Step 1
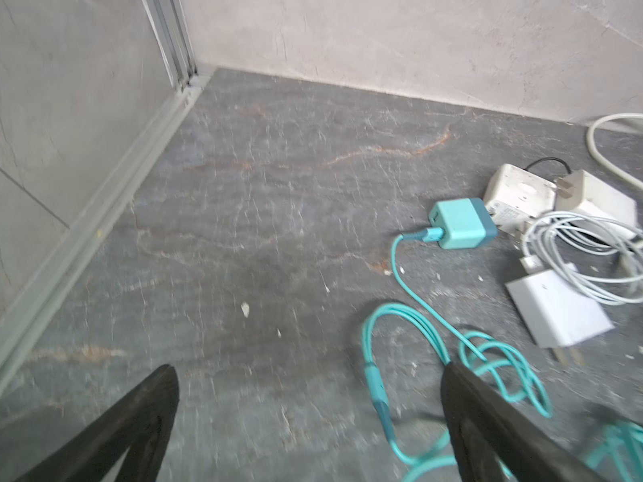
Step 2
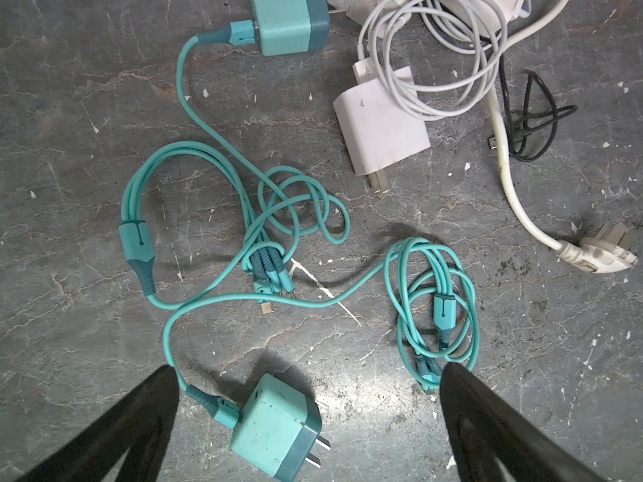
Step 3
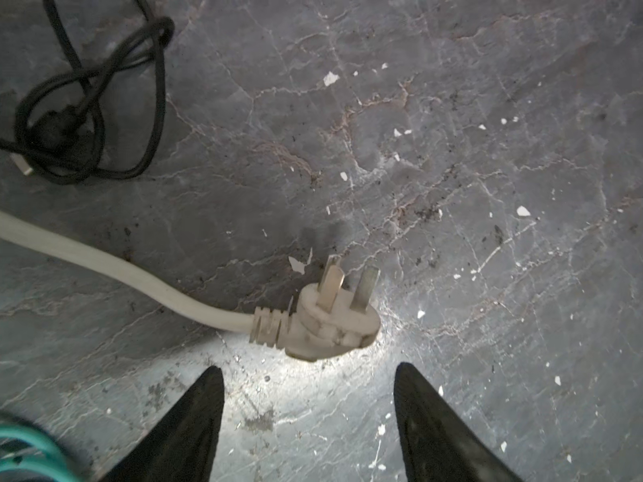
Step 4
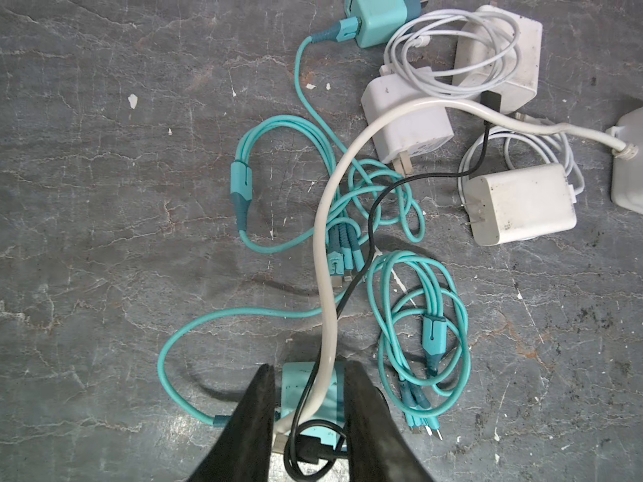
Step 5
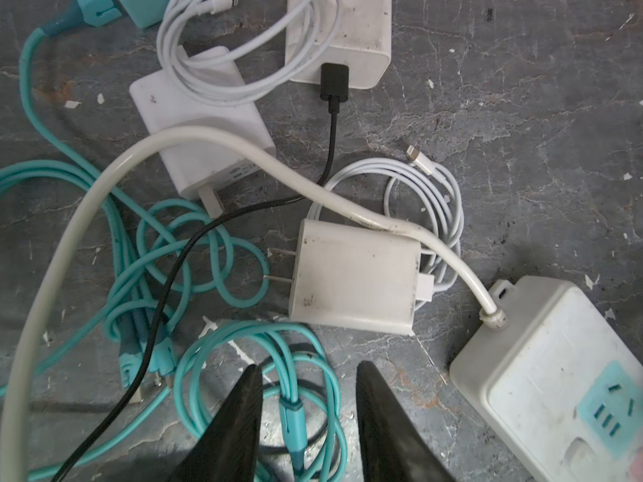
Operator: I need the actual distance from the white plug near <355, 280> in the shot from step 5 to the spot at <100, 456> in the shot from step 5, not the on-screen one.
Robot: ~15.2 cm
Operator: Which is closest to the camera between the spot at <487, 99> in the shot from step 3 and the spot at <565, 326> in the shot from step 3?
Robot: the spot at <487, 99> in the shot from step 3
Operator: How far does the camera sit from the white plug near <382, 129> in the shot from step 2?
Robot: ~17.1 cm
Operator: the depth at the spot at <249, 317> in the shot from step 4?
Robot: ~18.3 cm
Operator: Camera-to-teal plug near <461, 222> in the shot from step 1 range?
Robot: ~25.7 cm
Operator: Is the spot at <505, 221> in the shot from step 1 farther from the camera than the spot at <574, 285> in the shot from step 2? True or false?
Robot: true
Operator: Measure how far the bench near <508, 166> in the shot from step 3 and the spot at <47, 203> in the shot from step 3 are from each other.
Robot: ~20.3 cm
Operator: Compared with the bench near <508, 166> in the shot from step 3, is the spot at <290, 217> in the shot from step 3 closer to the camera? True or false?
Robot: true
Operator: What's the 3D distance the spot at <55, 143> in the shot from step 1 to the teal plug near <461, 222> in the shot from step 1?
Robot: ~40.8 cm
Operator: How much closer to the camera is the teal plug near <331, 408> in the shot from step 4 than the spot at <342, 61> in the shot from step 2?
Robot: 3.9 cm
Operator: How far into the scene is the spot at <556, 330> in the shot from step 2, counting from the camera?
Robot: ~23.9 cm
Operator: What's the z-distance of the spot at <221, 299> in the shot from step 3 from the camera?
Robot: ~11.3 cm
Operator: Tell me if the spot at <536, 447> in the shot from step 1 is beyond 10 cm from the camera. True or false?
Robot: false
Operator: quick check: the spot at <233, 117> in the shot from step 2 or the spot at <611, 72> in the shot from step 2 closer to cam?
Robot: the spot at <233, 117> in the shot from step 2
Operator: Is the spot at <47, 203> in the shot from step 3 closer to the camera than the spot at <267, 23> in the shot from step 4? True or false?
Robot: true
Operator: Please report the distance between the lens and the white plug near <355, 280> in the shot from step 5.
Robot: ~12.9 cm
